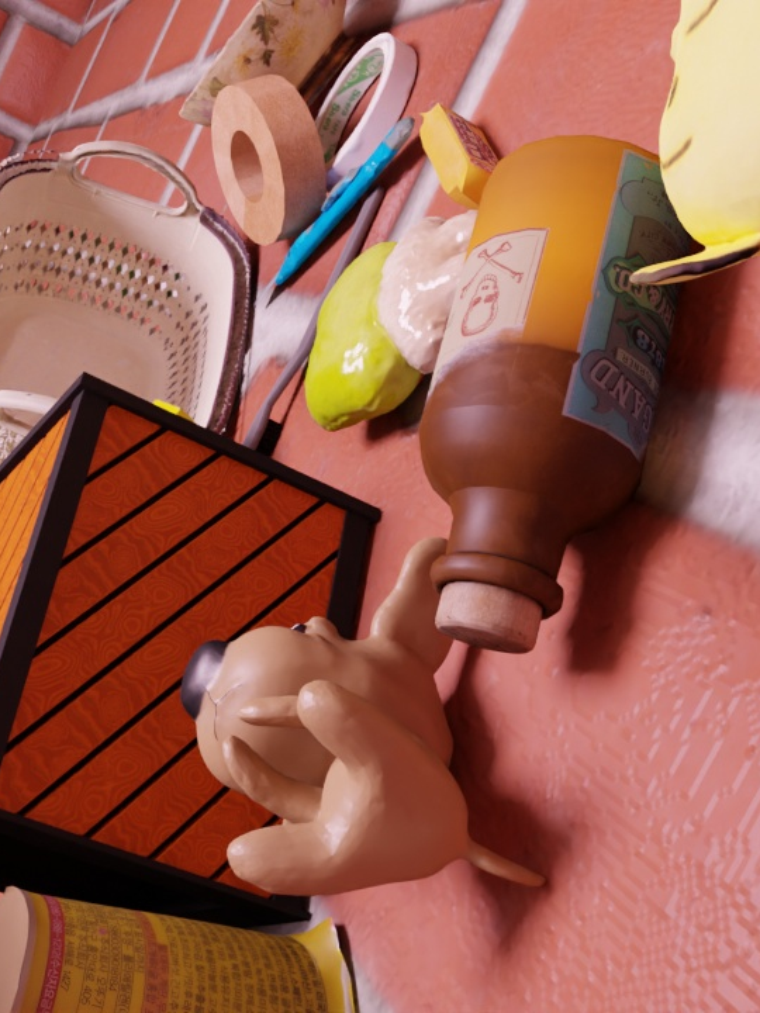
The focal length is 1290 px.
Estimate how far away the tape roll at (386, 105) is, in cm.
75.0
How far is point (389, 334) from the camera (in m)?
0.531
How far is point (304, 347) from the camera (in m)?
0.681
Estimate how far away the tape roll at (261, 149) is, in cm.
76.0
